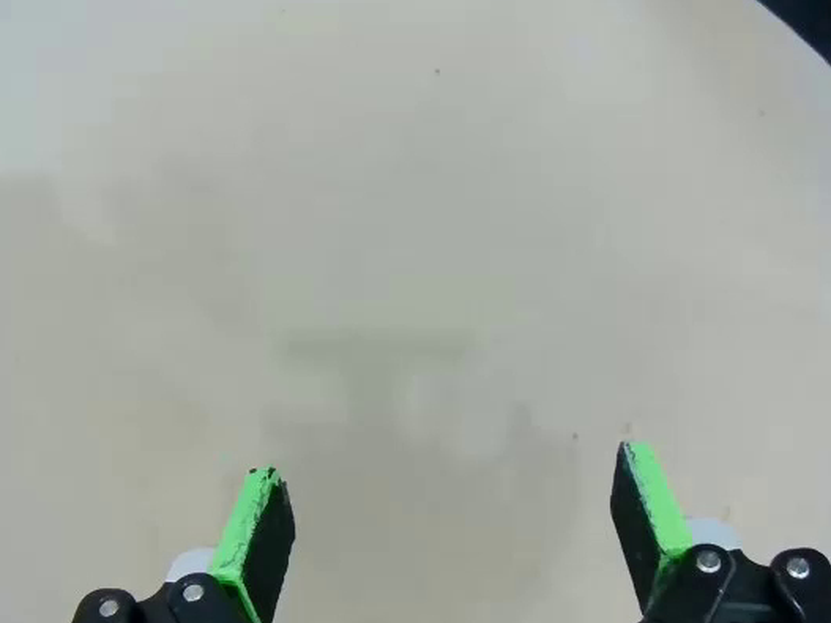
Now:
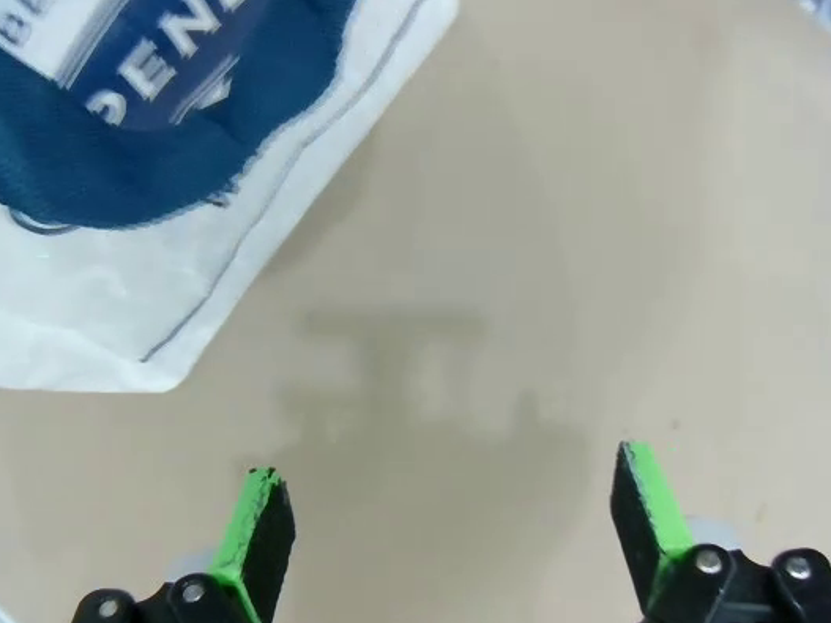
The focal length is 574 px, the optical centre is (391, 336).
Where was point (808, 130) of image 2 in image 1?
[763, 126]
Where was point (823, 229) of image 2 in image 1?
[782, 226]
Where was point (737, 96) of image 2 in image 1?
[687, 95]
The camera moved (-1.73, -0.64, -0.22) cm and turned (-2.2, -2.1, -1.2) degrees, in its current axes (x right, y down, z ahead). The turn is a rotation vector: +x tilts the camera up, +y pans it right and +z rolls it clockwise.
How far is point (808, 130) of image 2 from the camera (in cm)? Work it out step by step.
In image 1: (763, 126)
Lens distortion: too large to triangulate
Estimated depth: about 27.2 cm
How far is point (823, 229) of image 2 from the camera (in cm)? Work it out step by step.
In image 1: (782, 226)
Lens distortion: too large to triangulate
Estimated depth: about 26.9 cm
